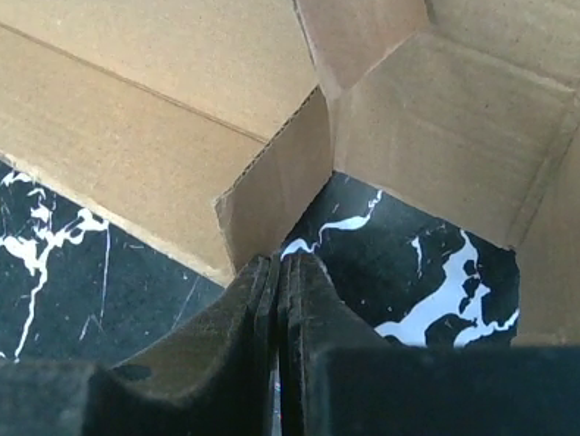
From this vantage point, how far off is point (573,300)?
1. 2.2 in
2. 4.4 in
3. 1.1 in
2
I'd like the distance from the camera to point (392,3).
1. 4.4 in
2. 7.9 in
1
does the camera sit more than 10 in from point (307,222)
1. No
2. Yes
1
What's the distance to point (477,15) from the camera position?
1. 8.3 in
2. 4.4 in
2
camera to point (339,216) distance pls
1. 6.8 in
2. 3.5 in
1
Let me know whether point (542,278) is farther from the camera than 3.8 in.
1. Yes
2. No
1
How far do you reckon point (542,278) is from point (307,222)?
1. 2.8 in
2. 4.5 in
1
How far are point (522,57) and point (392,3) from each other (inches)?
1.1 in
